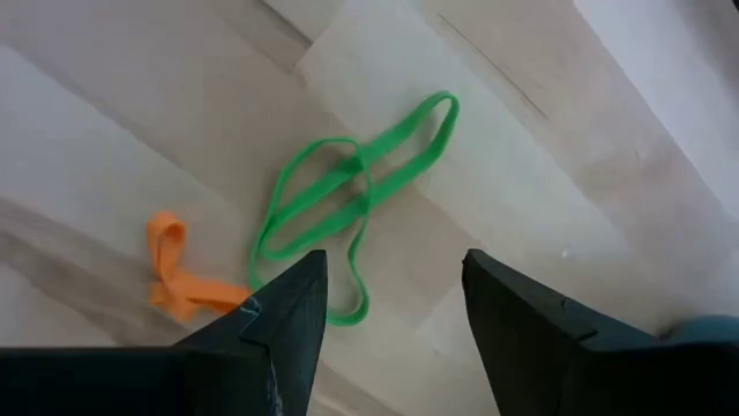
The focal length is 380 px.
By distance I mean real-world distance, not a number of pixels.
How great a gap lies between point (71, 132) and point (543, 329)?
132 mm

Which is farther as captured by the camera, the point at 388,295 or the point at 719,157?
the point at 719,157

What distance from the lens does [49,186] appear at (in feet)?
0.36

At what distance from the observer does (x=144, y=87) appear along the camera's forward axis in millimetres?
109

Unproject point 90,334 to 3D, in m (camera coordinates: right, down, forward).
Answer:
(-0.090, 0.042, 0.121)

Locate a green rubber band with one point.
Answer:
[345, 198]

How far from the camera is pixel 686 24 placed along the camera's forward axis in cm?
14.4

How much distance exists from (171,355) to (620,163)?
172 mm

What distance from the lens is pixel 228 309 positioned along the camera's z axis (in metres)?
0.12

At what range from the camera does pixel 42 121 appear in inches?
4.16

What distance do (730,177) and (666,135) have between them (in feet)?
0.14

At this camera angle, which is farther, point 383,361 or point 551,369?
point 383,361

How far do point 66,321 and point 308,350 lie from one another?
0.300 feet

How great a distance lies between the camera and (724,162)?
16.4cm

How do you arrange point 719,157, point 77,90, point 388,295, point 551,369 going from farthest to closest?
point 719,157 → point 388,295 → point 77,90 → point 551,369

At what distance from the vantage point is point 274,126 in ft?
0.39

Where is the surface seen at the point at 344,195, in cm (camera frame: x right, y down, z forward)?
(-0.8, -0.3, 12.8)

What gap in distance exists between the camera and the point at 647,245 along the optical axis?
0.16m
